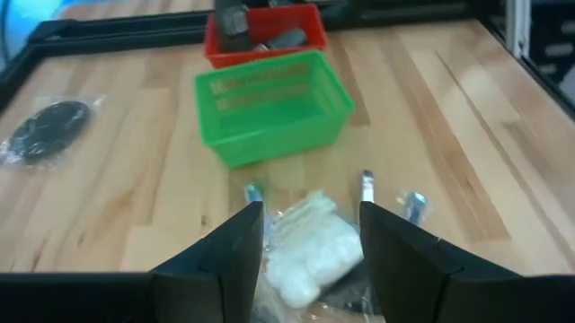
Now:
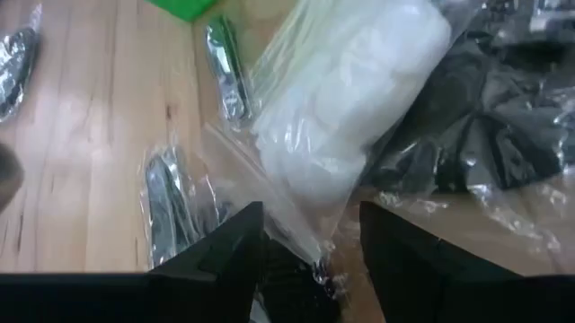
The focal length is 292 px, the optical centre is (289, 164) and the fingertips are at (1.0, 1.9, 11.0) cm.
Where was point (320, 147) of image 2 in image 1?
[302, 280]
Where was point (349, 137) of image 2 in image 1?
[316, 279]
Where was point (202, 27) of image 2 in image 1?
[241, 180]
